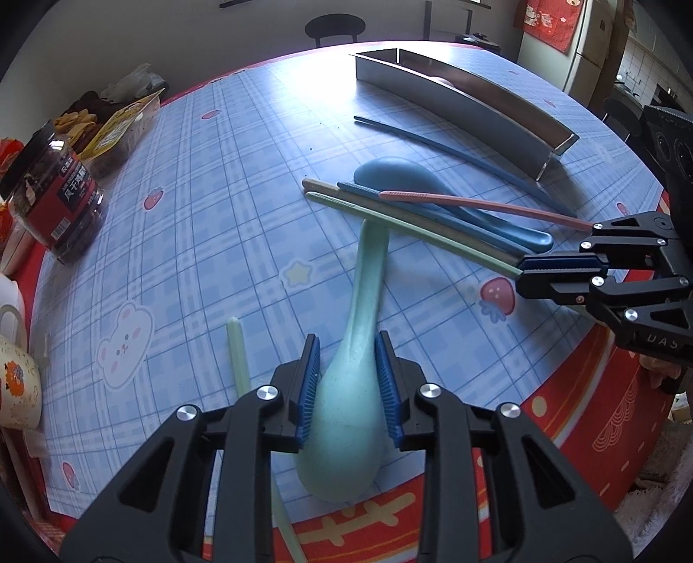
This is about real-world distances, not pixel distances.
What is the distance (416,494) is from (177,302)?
174 mm

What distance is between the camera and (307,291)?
146 mm

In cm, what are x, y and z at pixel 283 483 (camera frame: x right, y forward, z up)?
(-3.0, 9.8, -9.9)

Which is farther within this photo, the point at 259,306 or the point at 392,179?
the point at 392,179

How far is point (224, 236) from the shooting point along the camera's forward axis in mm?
168

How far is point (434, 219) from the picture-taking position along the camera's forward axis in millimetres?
157

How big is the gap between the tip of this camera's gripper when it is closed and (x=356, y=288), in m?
0.031

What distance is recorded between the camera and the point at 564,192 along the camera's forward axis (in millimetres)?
182

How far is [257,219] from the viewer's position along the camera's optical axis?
173 mm

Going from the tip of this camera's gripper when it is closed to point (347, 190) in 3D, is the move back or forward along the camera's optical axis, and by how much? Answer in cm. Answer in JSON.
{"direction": "forward", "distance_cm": 4.3}

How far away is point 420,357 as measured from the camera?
0.412 ft

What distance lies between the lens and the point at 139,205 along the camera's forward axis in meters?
0.196

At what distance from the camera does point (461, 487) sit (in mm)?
41

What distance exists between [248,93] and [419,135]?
0.853 ft

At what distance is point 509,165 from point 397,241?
0.150m

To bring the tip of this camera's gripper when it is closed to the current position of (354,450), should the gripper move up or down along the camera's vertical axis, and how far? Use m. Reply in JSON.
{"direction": "down", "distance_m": 0.033}

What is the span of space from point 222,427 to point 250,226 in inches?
5.33

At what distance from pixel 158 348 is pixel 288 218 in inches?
4.75

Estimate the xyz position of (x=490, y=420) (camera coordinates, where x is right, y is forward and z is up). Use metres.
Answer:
(0.046, 0.067, -0.045)

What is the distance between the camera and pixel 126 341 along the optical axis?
132mm

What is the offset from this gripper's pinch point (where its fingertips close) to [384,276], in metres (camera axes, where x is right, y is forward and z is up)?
(0.021, 0.018, 0.036)

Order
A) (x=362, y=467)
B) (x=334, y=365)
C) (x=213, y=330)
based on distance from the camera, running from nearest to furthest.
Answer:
(x=362, y=467)
(x=334, y=365)
(x=213, y=330)

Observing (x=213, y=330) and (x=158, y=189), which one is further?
(x=158, y=189)

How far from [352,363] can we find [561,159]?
31.5 cm

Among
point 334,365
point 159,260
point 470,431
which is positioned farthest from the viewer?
point 159,260

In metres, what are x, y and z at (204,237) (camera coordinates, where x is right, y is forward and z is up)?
(-0.101, 0.169, 0.029)

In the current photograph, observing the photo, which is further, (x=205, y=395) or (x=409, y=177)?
(x=409, y=177)
